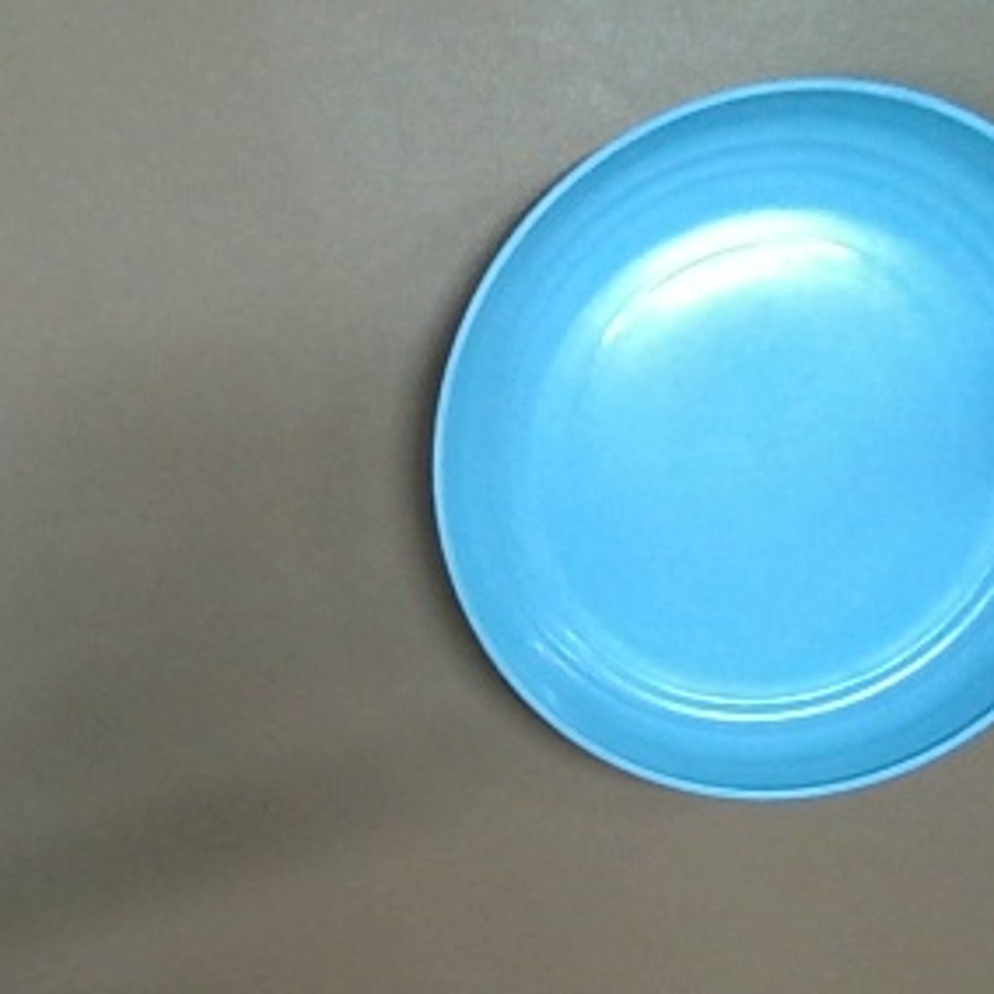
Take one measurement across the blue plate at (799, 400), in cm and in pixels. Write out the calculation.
True span ≈ 19.7 cm
Edge pixels: (792, 82), (792, 796)
Span in the image = 796 - 82 = 714 px
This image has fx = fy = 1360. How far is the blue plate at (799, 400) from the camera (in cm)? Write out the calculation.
Distance = focal length · true span / span in the image = 1360 · 19.7 / 714 = 37.5 cm
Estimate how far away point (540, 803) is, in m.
0.42
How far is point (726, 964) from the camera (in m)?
0.44
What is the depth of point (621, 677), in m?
0.40
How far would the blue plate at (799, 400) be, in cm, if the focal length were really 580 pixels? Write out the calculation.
Distance = focal length · true span / span in the image = 580 · 19.7 / 714 = 16.0 cm
